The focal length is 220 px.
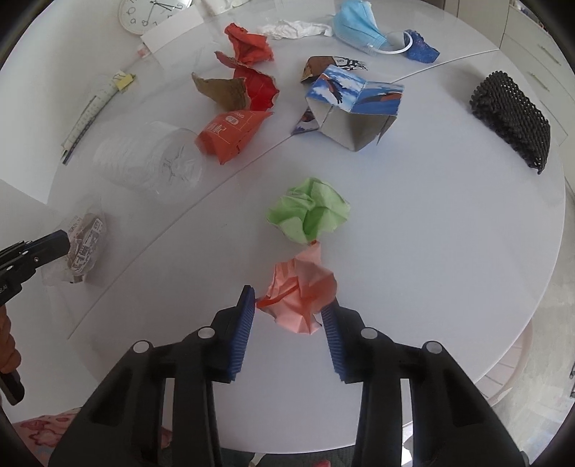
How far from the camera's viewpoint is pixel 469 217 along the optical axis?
0.120 m

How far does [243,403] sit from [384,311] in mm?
114

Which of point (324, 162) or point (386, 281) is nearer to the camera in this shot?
point (386, 281)

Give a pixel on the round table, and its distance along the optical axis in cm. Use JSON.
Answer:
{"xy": [431, 251], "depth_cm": 12.2}

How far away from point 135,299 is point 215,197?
12.0 cm

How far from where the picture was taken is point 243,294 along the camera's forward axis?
11.1 cm

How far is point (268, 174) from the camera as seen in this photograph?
6.45 inches

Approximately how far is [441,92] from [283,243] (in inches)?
9.00

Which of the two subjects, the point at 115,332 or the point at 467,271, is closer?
the point at 467,271

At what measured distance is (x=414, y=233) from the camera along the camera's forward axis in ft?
0.420

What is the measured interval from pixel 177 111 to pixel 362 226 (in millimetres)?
259

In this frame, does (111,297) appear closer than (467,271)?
No

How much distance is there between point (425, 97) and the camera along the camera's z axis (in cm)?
15.5

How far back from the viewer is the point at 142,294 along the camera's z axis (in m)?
0.162

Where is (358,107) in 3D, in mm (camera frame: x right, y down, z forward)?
(46, -81, 118)

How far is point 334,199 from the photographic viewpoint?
126 millimetres

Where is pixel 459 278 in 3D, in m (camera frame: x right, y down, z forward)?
(0.114, 0.027, 0.112)

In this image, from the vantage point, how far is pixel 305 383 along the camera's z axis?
0.118 meters
